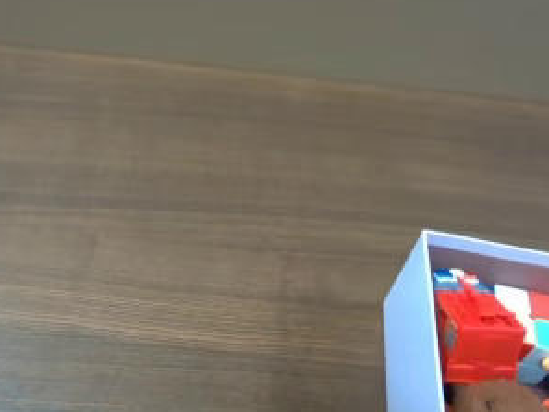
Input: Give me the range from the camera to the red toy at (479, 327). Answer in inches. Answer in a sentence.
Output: Seen from the camera, the red toy at (479, 327) lies at a depth of 14.8 inches.
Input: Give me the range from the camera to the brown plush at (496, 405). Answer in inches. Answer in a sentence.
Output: Seen from the camera, the brown plush at (496, 405) lies at a depth of 14.3 inches.
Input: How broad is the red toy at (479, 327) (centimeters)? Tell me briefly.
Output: In reality, the red toy at (479, 327) is 4.8 centimeters wide.
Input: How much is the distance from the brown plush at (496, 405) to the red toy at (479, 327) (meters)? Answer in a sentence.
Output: The straight-line distance between the brown plush at (496, 405) and the red toy at (479, 327) is 0.048 meters.
